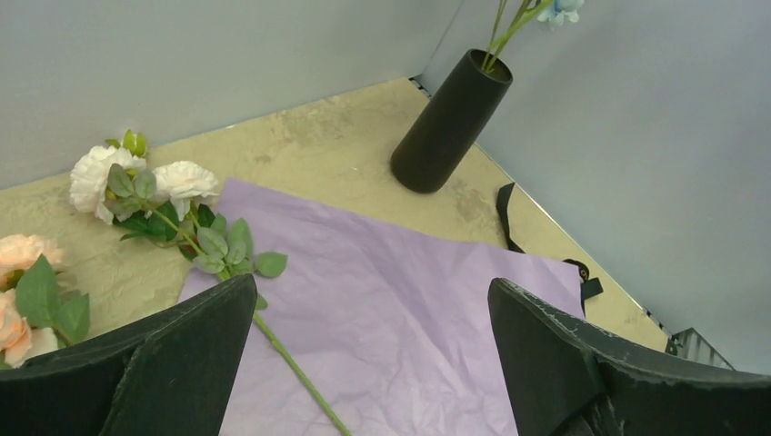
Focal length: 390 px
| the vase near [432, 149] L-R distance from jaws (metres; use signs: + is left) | -0.07 |
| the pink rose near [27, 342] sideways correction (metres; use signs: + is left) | 0.25 |
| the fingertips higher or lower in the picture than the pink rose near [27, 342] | higher |
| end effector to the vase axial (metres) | 0.37 |
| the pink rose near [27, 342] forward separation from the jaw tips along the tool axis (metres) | 0.04 |
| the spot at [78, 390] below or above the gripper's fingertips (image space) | below |
